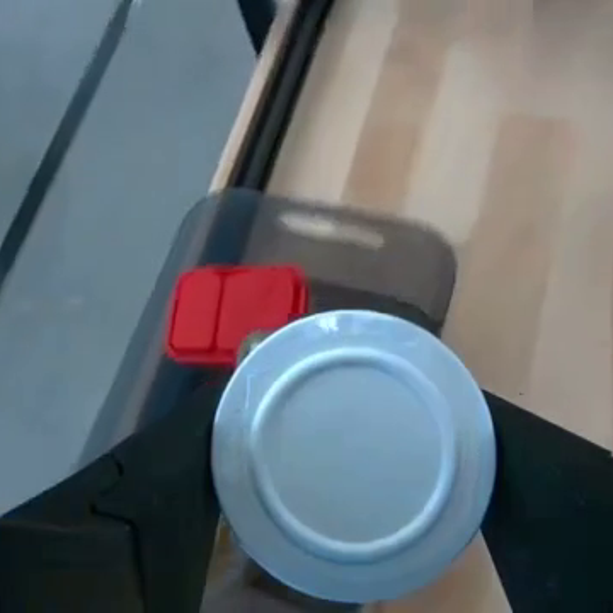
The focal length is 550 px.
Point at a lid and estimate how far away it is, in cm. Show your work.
Pixel: (353, 446)
Endpoints: (211, 457), (496, 457)
Size in pixels = 496 - 211 = 285 px
True size ~ 4.5 cm
Depth = focal length * true size / size in pixels = 550 * 4.5 / 285 = 8.7 cm
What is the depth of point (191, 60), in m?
1.67
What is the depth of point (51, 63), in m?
1.83
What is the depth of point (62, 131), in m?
1.71
